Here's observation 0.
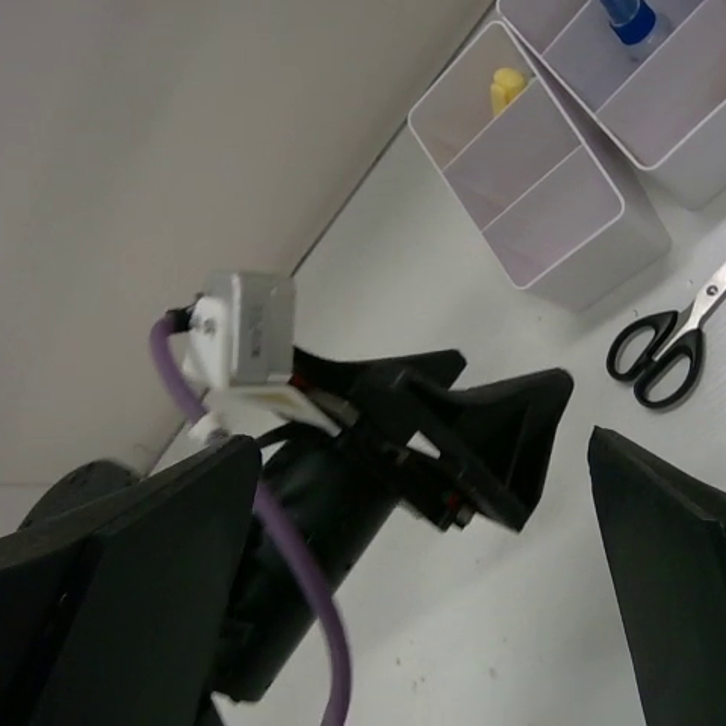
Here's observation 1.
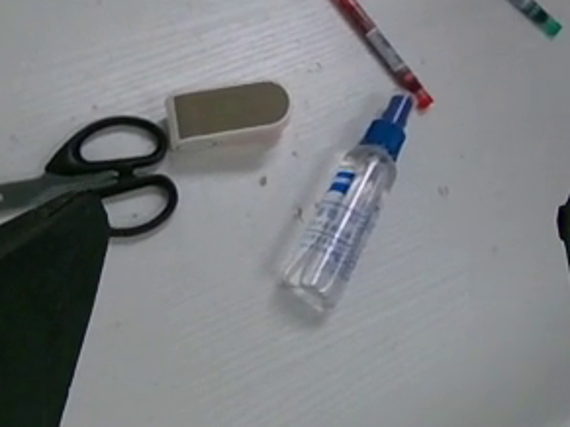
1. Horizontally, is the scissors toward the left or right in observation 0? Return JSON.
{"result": "right"}
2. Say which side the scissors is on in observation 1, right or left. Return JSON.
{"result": "left"}
